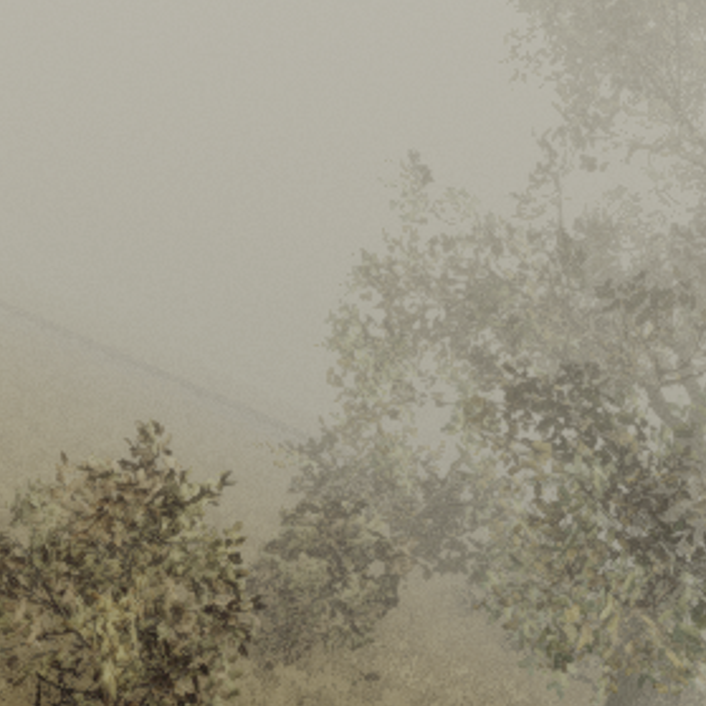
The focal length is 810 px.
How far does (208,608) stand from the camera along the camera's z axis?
8.30 m

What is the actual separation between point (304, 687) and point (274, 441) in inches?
950

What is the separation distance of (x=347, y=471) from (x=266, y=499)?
22.1ft

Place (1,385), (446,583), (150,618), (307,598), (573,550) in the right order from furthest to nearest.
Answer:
(446,583) → (1,385) → (307,598) → (573,550) → (150,618)

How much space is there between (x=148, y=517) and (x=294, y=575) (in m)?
4.11

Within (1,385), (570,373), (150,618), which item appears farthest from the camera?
(1,385)

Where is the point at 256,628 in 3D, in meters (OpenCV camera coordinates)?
(-1.51, 4.05, 12.71)

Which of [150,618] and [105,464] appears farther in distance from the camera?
[150,618]

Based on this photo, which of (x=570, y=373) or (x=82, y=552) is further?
(x=570, y=373)

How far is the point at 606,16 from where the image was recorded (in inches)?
572

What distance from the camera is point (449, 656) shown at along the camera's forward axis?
17.2 metres

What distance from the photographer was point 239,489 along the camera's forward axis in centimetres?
2211

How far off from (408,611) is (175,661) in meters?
12.6

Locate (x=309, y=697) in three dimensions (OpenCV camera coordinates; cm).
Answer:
(-69, 483, 1231)

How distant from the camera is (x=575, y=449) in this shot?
10.8 m

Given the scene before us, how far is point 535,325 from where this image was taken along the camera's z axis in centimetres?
1430

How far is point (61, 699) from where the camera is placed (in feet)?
28.5

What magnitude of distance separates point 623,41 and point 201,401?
26.1m

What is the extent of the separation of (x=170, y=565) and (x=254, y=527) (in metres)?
11.0

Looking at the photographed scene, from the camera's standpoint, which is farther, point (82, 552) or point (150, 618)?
point (150, 618)

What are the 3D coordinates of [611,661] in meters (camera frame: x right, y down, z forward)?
(2.74, 3.26, 9.53)

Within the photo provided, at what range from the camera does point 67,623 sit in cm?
720
